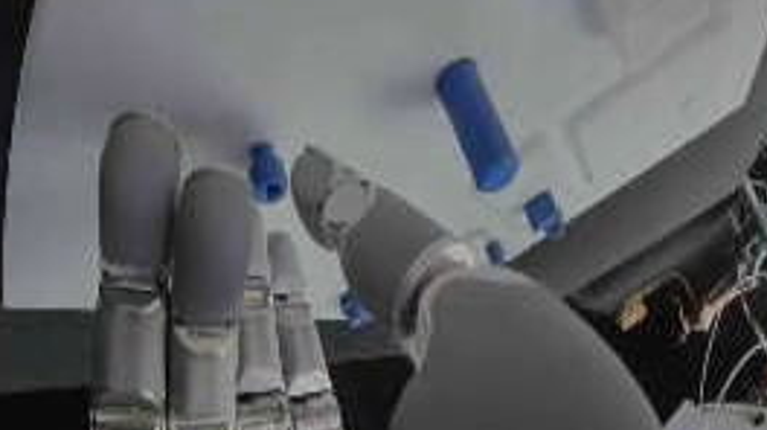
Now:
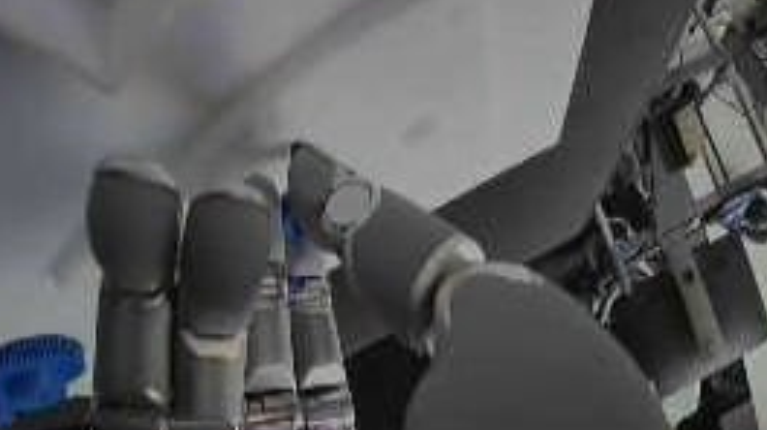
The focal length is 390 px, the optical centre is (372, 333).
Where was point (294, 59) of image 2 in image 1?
[657, 61]
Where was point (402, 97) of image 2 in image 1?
[683, 82]
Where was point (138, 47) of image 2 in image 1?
[610, 46]
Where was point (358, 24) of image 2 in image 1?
[684, 45]
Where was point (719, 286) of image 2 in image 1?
out of view
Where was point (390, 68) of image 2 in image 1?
[685, 67]
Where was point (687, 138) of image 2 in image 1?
out of view
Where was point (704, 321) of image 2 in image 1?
out of view
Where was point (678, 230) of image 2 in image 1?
out of view
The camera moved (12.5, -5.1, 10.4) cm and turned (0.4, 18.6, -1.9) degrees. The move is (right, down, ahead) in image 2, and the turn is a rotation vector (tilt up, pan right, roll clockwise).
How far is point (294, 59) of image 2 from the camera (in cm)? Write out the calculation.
Same point in image 1: (657, 61)
Lens distortion: too large to triangulate
Depth by eye ≈ 10.3 cm
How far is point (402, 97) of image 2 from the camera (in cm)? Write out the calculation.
Same point in image 1: (683, 82)
Lens distortion: too large to triangulate
Depth by eye ≈ 13.9 cm
